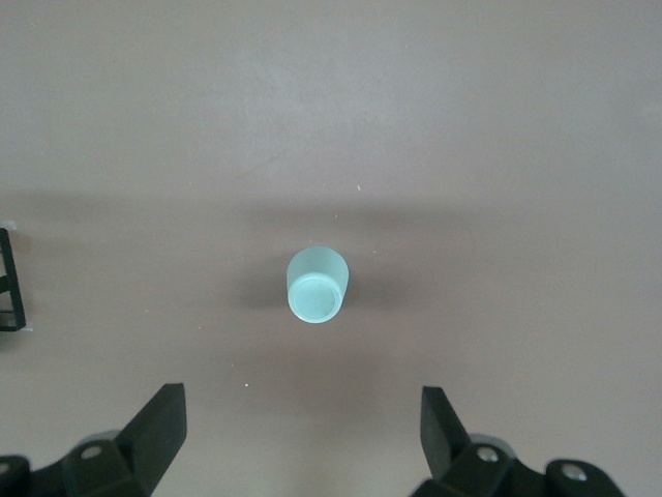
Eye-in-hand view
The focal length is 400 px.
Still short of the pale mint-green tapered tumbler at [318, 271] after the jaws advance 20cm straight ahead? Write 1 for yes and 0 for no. 1
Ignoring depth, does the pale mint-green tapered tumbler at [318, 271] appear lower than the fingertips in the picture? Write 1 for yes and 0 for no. 0
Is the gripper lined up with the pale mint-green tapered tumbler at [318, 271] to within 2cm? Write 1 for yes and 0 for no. 1
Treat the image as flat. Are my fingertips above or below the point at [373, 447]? above
